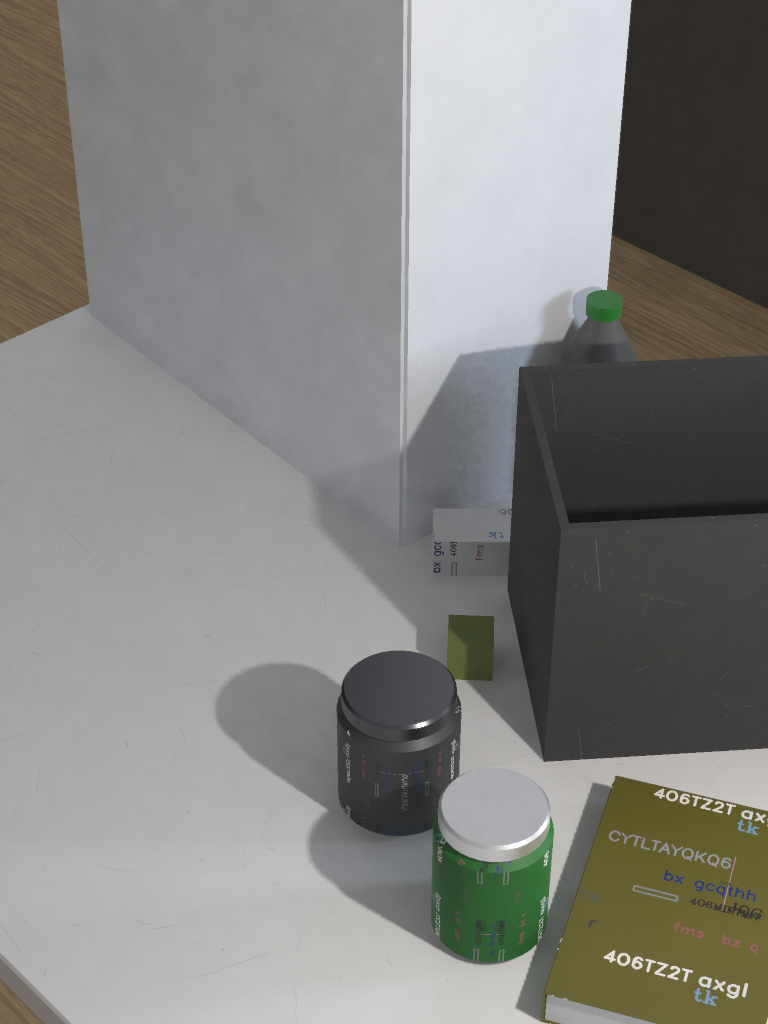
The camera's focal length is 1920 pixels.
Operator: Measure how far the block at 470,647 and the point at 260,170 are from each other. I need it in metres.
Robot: Approx. 0.43 m
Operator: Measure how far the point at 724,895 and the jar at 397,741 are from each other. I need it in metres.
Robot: Approx. 0.24 m
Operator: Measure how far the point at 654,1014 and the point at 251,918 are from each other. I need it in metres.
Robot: Approx. 0.28 m
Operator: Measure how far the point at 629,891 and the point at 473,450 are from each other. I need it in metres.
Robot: Approx. 0.46 m
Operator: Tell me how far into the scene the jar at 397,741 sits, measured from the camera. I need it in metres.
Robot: Approx. 1.31 m
